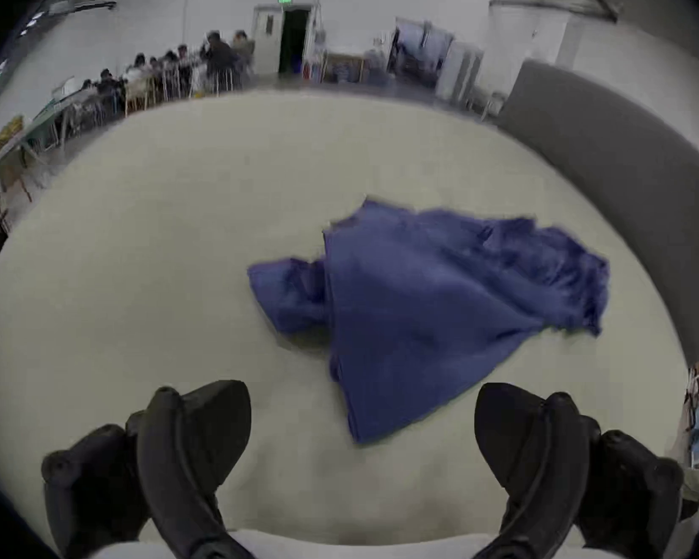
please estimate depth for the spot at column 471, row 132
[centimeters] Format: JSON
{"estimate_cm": 71.9}
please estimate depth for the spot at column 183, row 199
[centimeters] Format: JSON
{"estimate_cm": 26.4}
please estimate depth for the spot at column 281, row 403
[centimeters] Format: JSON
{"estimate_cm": 14.3}
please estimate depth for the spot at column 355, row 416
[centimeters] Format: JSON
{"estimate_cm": 14.0}
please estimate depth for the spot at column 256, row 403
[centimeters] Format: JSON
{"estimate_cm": 14.1}
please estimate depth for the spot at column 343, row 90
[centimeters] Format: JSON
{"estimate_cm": 387.8}
